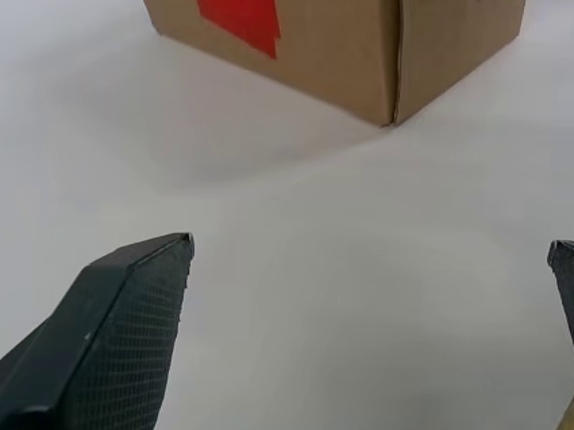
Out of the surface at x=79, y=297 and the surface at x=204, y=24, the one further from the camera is the surface at x=204, y=24.
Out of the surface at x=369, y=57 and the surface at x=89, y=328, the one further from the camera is the surface at x=369, y=57.
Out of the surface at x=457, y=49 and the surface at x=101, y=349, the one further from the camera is the surface at x=457, y=49.
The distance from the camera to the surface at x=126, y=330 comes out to 7.1 cm.
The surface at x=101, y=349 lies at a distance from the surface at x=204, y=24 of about 22.3 cm.
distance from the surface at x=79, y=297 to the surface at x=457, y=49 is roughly 18.3 cm
